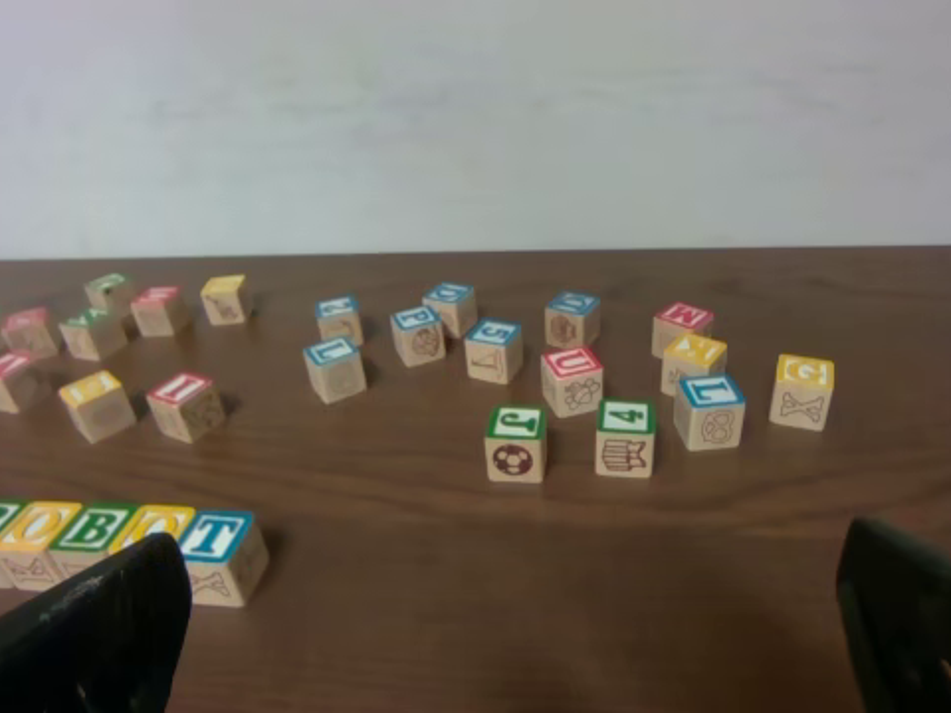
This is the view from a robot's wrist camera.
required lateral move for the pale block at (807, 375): Right.
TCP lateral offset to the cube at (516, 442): Right 8 millimeters.
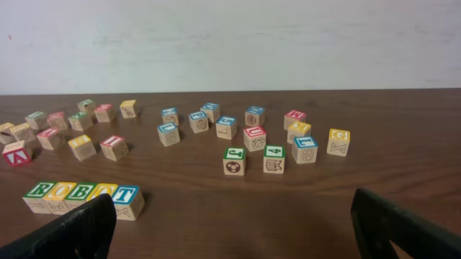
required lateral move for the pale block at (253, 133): Right.
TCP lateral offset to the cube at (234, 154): Right 8 millimeters.
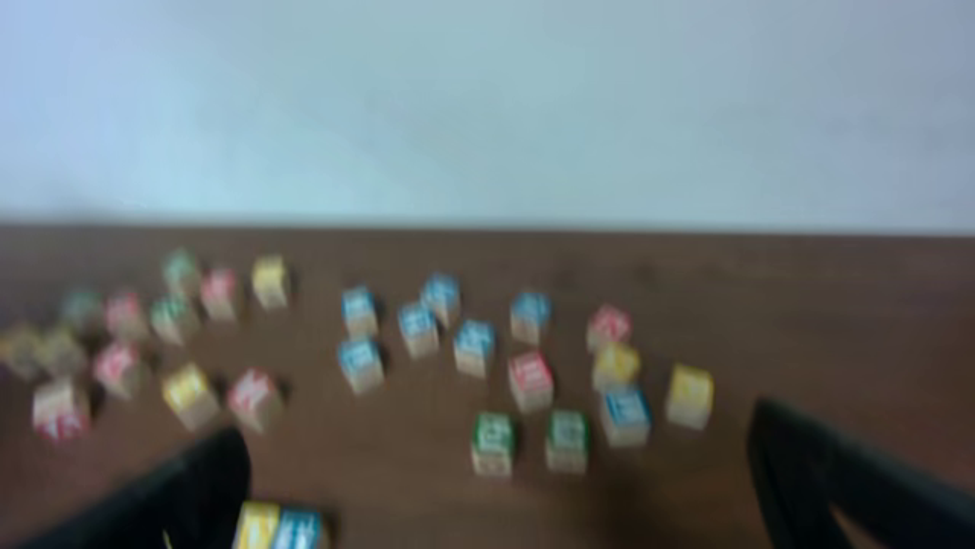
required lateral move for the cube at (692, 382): Right.
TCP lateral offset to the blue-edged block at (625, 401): Right 116 millimeters.
